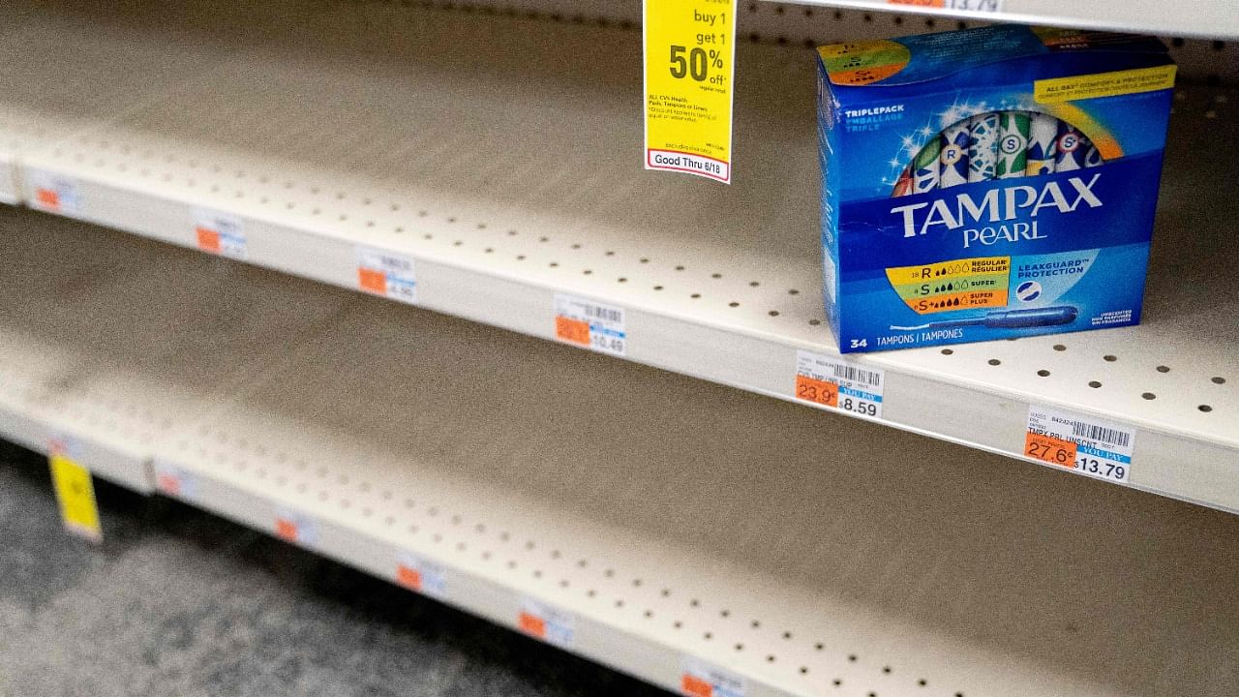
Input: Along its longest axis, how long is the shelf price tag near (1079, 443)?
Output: about 52 mm
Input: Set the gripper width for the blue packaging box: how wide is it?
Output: about 159 mm
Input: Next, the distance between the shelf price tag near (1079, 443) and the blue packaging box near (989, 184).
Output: about 134 mm
